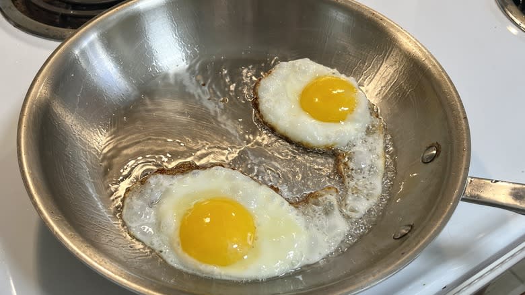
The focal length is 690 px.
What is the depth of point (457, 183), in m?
0.362
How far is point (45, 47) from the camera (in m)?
0.456
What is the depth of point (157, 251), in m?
0.368
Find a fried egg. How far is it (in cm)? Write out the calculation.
Location: (231, 225)
Opposite edges: (124, 211), (344, 237)
Size in pixels = √((344 − 124)² + (237 − 211)²) = 222 px
True size ≈ 12.0 cm
Distance from the camera = focal length × true size / size in pixels = 690 × 12.0 / 222 = 37.3 cm
